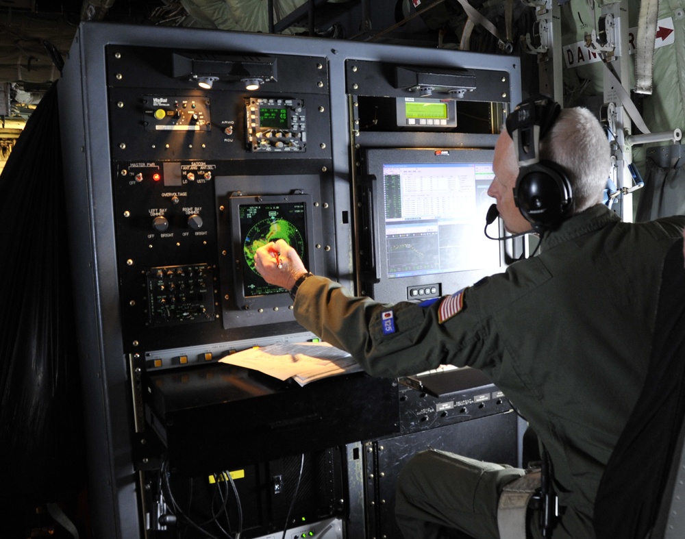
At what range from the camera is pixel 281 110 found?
2.12 meters

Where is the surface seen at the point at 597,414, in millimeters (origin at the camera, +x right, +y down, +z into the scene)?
(513, 291, 1320)

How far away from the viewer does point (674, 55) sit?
2.95 meters

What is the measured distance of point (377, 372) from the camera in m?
1.58

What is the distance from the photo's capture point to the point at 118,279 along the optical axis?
1926 millimetres

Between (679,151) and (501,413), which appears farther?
(679,151)

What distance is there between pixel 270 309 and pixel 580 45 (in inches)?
83.2

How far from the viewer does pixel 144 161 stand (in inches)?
76.8

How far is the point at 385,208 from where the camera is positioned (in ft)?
7.41

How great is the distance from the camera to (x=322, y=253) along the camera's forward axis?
2219mm

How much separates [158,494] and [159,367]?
1.28 ft

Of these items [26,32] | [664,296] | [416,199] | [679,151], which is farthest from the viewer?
[26,32]

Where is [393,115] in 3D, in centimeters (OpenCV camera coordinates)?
(18, -55, 234)

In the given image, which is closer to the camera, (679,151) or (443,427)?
(443,427)

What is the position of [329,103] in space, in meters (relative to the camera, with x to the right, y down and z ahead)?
(-0.04, -0.56, 2.21)

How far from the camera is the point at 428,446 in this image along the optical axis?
7.70 ft

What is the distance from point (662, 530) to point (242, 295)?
1350 mm

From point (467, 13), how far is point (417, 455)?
1.65 m

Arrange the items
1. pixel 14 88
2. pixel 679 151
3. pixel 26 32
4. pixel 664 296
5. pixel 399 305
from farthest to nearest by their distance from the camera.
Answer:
pixel 14 88 → pixel 26 32 → pixel 679 151 → pixel 399 305 → pixel 664 296

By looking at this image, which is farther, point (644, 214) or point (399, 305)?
point (644, 214)

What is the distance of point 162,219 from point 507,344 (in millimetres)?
1090

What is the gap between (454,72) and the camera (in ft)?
7.72

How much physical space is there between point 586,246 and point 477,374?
0.91 metres
